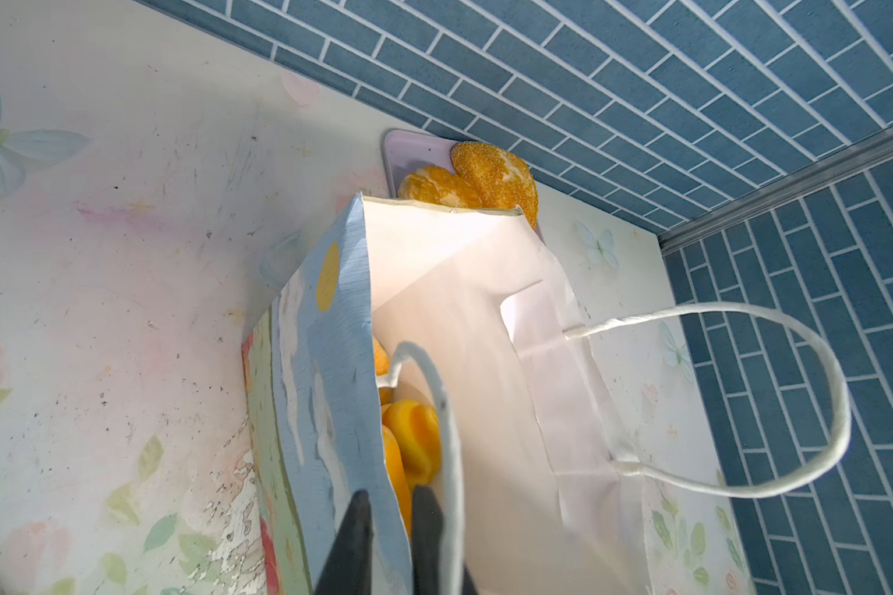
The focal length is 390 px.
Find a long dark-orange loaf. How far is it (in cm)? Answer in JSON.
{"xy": [488, 166], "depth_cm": 56.8}
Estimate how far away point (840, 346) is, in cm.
63.4
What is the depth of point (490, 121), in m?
0.61
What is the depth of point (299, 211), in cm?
46.0
